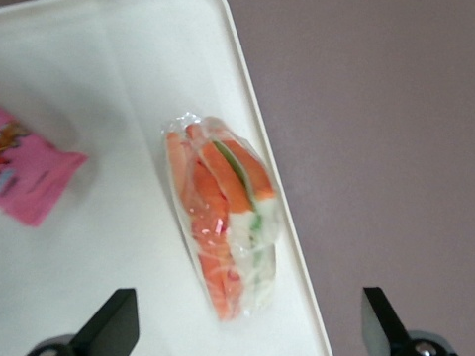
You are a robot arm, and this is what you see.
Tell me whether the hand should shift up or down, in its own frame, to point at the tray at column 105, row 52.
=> up
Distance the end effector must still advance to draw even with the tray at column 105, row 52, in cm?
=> 12.8
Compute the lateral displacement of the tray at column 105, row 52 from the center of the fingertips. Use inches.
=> 4.4 to the left
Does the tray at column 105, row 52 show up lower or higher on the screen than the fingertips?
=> higher
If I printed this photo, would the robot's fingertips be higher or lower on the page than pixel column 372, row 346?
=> higher
